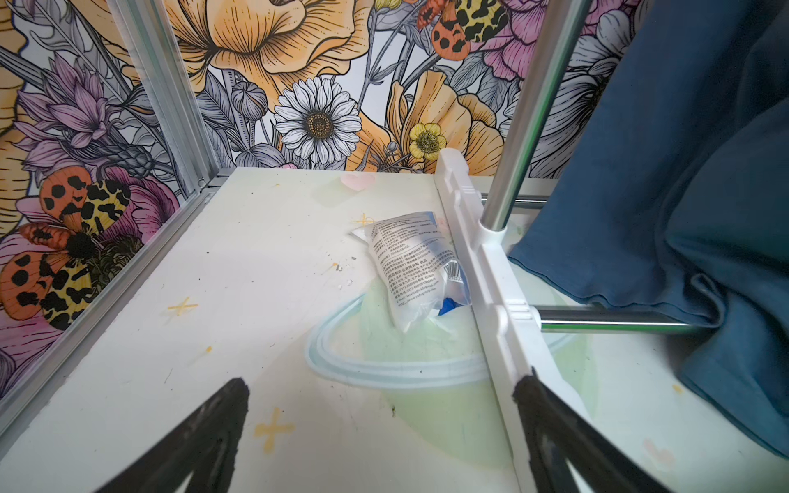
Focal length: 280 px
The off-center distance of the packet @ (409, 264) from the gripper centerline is 2.0 cm to the right.
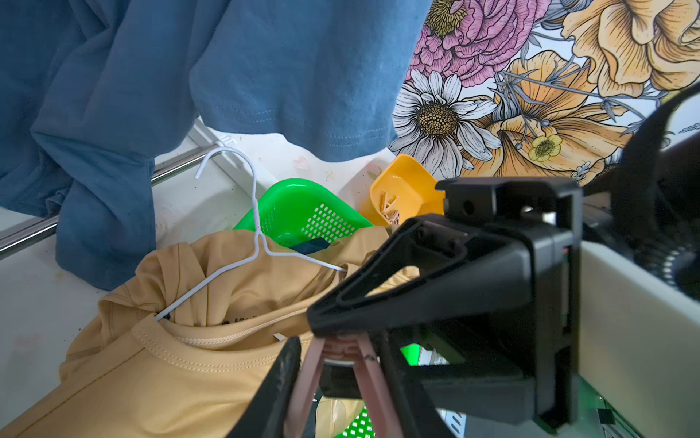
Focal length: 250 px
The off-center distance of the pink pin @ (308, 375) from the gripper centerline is 1.1 cm to the left.
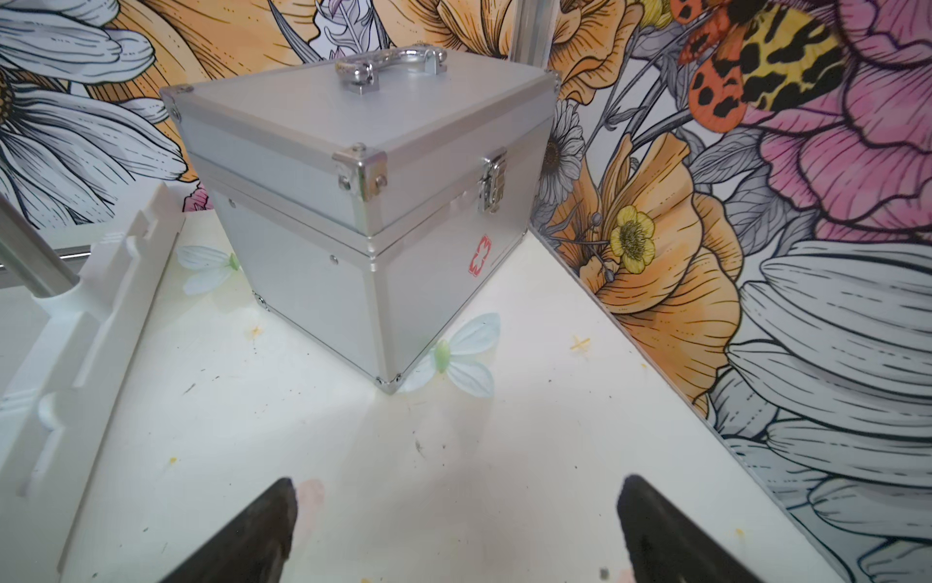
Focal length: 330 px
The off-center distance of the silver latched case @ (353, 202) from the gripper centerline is 5.0 cm to the left.
